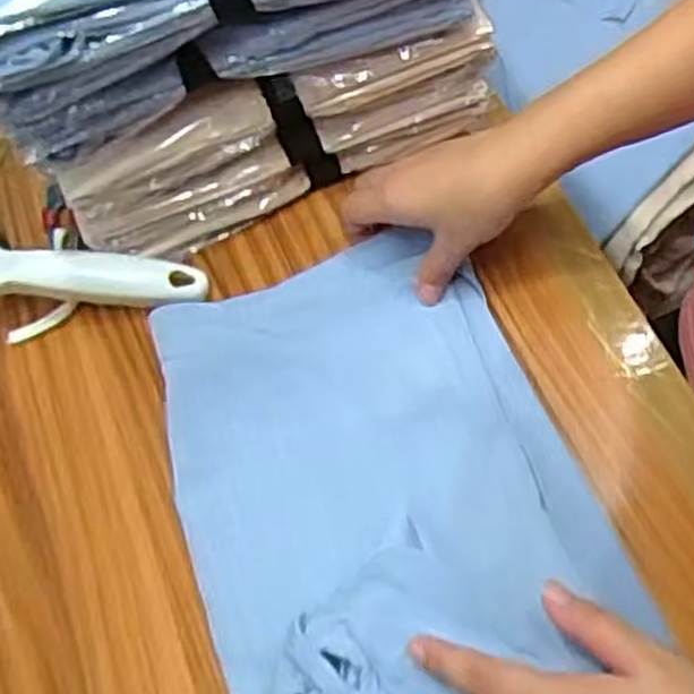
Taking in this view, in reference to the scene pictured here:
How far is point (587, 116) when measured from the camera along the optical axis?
426 millimetres

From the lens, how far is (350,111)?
0.522 m

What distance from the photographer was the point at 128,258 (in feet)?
1.804

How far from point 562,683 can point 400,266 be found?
25.5 centimetres

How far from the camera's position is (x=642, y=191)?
0.755 metres

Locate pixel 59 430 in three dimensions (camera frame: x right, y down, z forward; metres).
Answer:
(-0.154, 0.042, 0.545)

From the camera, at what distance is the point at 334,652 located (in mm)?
431

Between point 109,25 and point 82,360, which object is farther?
point 82,360

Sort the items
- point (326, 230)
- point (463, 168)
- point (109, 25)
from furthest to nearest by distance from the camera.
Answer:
point (326, 230), point (463, 168), point (109, 25)

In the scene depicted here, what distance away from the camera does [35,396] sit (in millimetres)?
553

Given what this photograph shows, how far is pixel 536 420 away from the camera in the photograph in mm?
486

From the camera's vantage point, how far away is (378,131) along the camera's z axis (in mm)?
546

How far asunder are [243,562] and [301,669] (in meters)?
0.065

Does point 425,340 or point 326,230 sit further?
point 326,230

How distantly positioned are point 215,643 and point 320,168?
0.273m

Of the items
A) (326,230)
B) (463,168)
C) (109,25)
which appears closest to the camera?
(109,25)

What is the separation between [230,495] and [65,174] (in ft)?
0.626

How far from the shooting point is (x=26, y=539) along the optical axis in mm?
520

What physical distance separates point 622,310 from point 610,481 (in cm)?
10.1

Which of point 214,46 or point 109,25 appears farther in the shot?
point 214,46

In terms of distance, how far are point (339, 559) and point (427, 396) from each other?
0.096 meters

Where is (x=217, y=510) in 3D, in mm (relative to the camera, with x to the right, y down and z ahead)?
(-62, 81, 494)

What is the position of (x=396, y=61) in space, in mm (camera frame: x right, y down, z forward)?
(29, -166, 497)
